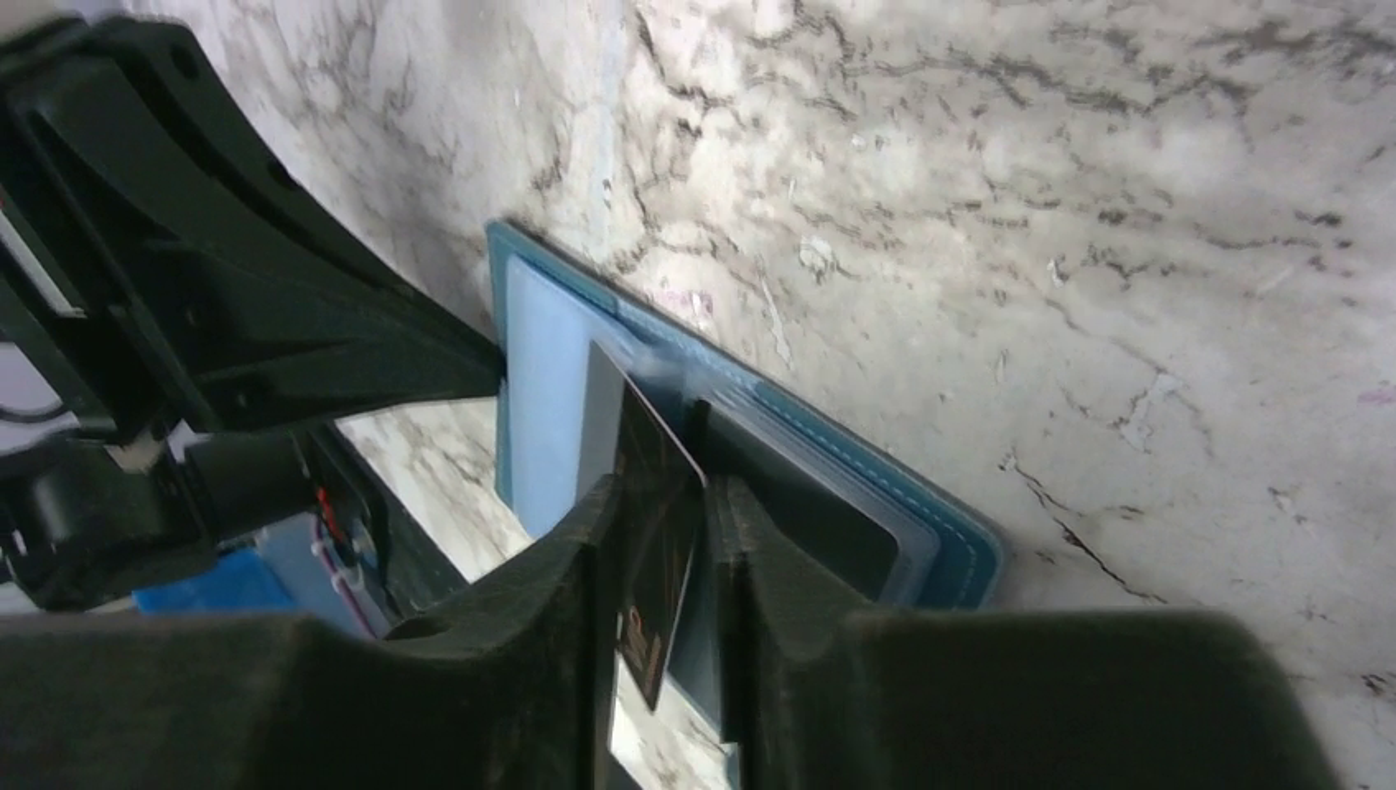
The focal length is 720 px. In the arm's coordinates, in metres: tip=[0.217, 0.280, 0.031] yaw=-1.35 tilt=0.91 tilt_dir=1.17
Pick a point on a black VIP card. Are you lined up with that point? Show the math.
Black VIP card: at (656, 469)
Going straight down, the gripper lands at: (701, 473)
Error right in the image ~ -0.016 m
Error up in the image ~ -0.006 m
Image right, in the arm's axes = (cos(yaw), sin(yaw)) = (cos(-1.35), sin(-1.35)) = (0.219, -0.976)
Image up, in the arm's axes = (-sin(yaw), cos(yaw)) = (0.976, 0.219)
Move = error right * image right + error up * image up = -0.016 * (0.219, -0.976) + (-0.006) * (0.976, 0.219) = (-0.009, 0.014) m
New position = tip + move = (0.217, 0.280) + (-0.009, 0.014) = (0.208, 0.294) m
Distance to move = sqrt((-0.009)**2 + 0.014**2) = 0.017 m
Lined up (within 0.02 m)? 0.017 < 0.02, so yes
